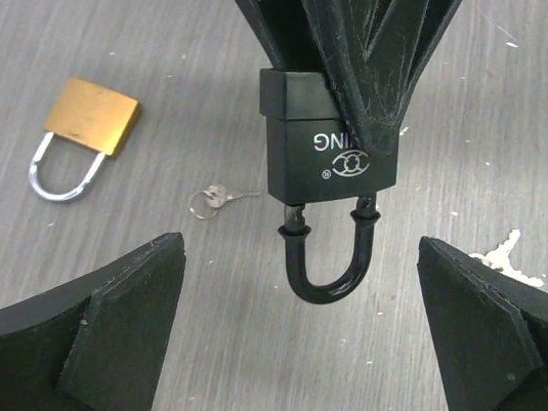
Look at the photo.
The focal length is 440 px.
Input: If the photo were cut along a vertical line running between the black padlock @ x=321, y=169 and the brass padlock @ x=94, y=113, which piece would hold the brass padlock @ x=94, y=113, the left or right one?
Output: left
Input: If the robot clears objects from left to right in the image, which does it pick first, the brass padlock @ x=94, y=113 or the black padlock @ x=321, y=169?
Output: the brass padlock
